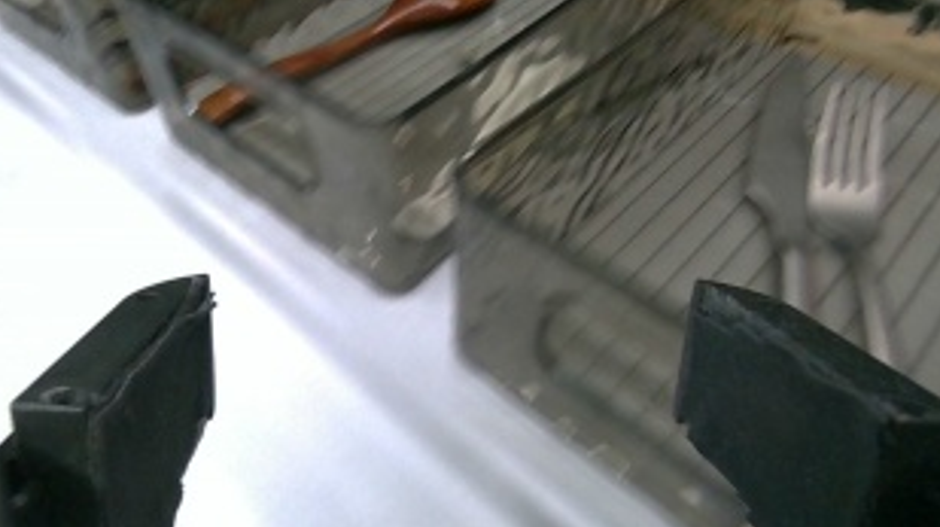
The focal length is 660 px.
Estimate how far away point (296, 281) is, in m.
0.245
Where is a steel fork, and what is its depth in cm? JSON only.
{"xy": [844, 196], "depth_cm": 24.5}
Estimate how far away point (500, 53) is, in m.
0.198
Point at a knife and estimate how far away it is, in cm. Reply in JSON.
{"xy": [780, 144], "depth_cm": 26.5}
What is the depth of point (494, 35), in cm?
34.2
